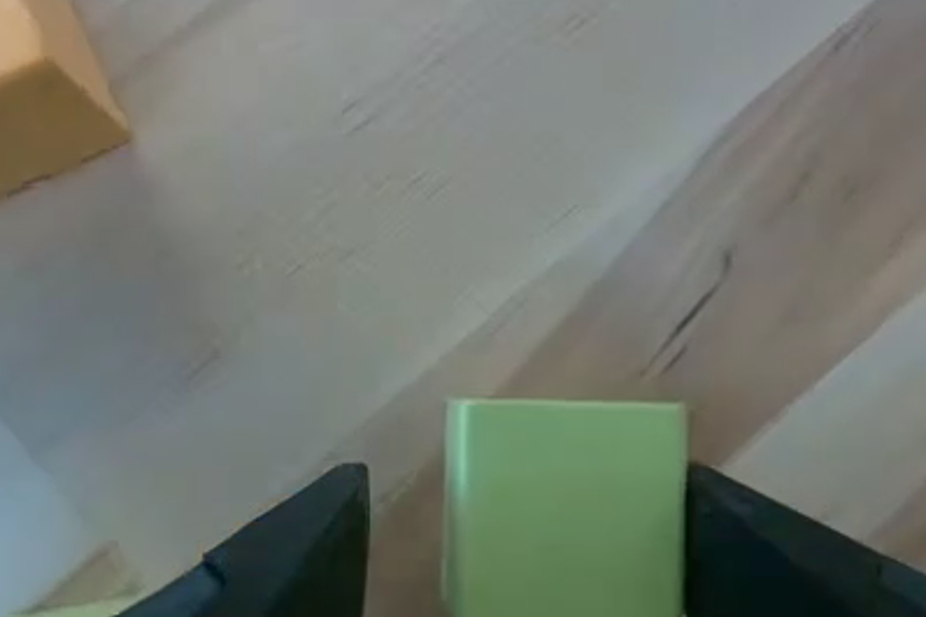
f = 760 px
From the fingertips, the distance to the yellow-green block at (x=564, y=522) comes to 1.4 cm.
